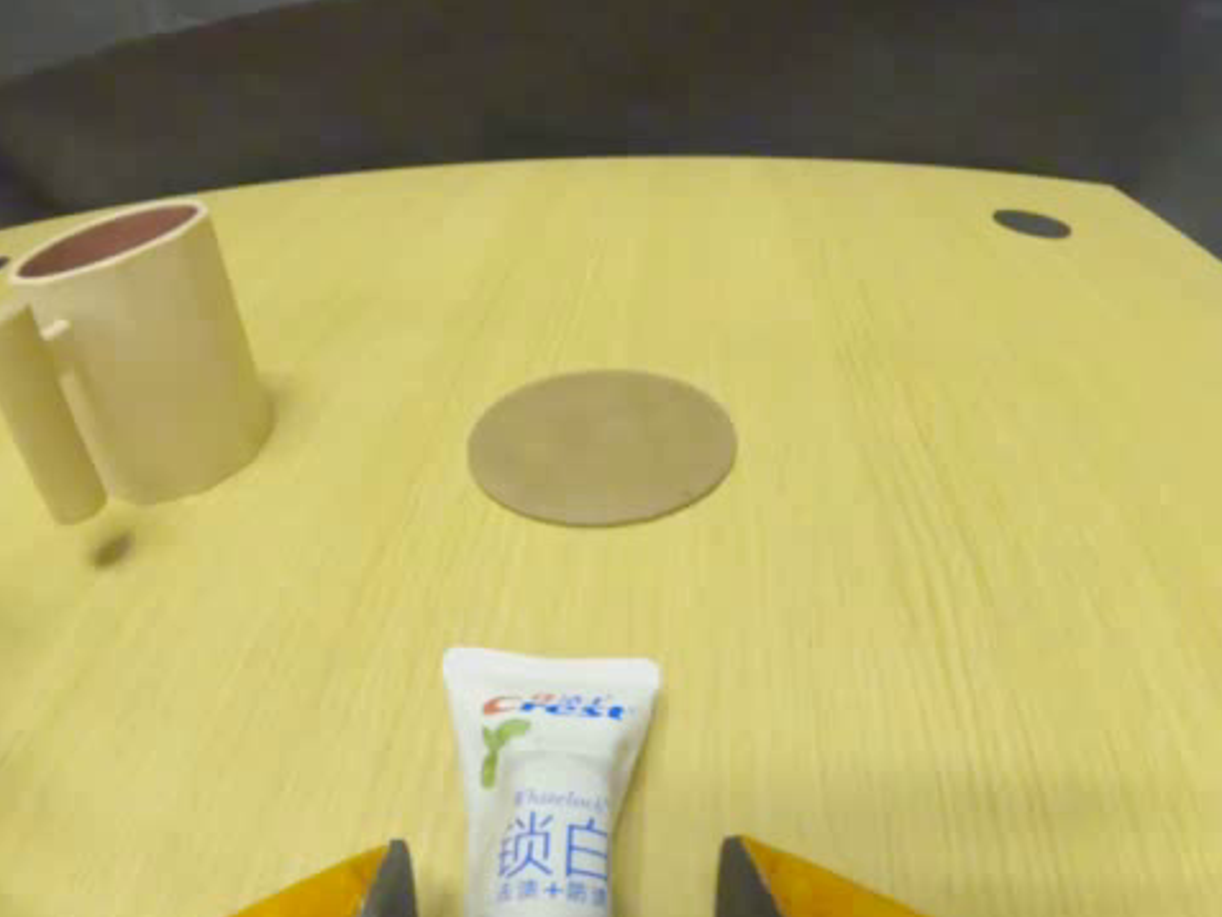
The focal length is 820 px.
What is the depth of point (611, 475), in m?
0.27
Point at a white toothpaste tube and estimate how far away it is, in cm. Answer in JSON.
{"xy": [549, 715], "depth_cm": 18.0}
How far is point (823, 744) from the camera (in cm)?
18.3
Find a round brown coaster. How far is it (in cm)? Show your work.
Location: (605, 446)
Edge pixels: (470, 448), (733, 448)
Size in the image = 733 - 470 = 263 px
Physical size: about 9.3 cm
Distance = focal length * physical size / size in the image = 820 * 9.3 / 263 = 29.0 cm
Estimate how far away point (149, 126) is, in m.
0.66
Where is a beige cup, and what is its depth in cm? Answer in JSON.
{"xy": [116, 331], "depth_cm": 23.3}
